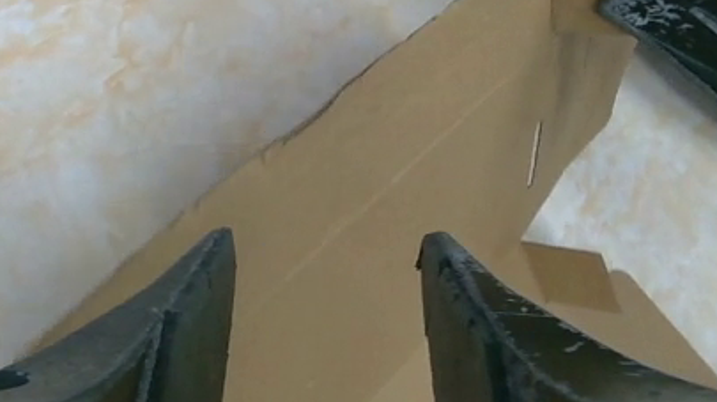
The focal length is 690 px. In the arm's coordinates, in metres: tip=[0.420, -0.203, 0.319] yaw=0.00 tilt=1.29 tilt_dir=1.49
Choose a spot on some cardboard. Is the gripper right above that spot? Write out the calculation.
Cardboard: at (454, 135)
Spot straight below the gripper: (200, 383)
Gap right in the image ≈ 0.078 m
Gap up in the image ≈ 0.082 m
Image right, in the arm's axes = (cos(yaw), sin(yaw)) = (cos(0.00), sin(0.00)) = (1.000, 0.000)
Image up, in the arm's axes = (-sin(yaw), cos(yaw)) = (0.000, 1.000)
Move = gap right × image right + gap up × image up = 0.078 × (1.000, 0.000) + 0.082 × (0.000, 1.000) = (0.078, 0.082) m
New position = tip + move = (0.420, -0.203) + (0.078, 0.082) = (0.498, -0.121) m
Length of the move = √(0.078² + 0.082²) = 0.113 m
Lined up (within 0.02 m)? 0.113 ≥ 0.02, so no
